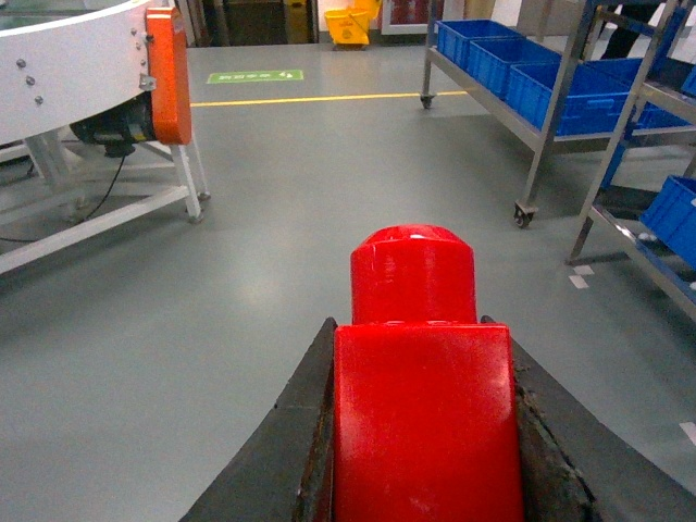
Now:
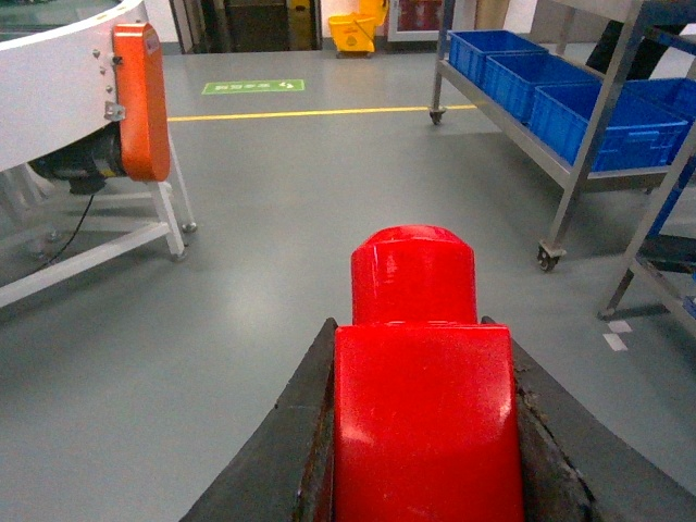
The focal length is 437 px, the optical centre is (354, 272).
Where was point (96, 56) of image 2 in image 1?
[133, 33]
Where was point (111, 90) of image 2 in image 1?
[144, 64]
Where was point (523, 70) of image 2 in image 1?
[502, 52]
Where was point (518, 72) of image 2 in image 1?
[497, 54]
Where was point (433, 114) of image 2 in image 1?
[423, 99]
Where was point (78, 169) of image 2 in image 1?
[114, 133]
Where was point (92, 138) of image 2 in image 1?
[127, 106]
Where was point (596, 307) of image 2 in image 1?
[563, 254]
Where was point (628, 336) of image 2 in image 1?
[590, 277]
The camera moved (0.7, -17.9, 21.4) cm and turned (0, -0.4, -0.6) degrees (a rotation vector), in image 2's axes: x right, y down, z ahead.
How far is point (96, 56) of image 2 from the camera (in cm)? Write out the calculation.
Same point in image 1: (133, 33)
Lens distortion: small
Without the rotation = (133, 33) rotated by (0, 0.4, 0.6) degrees = (139, 32)
Shift in x = 139 - 96 = 43 px
Pixels from centre = 139 - 354 = -215 px
Depth = (focal length * move right - pixels from centre * move ahead) / shift = (437 * 0.7 - (-215) * 21.4) / 43 = (305.9 - (-4601)) / 43 = 4906.9 / 43 = 114.1 cm
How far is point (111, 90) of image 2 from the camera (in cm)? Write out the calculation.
Same point in image 1: (144, 64)
Lens distortion: small
Without the rotation = (144, 64) rotated by (0, 0.4, 0.6) degrees = (150, 63)
Shift in x = 150 - 111 = 39 px
Pixels from centre = 150 - 354 = -204 px
Depth = (focal length * move right - pixels from centre * move ahead) / shift = (437 * 0.7 - (-204) * 21.4) / 39 = (305.9 - (-4365.6)) / 39 = 4671.5 / 39 = 119.8 cm
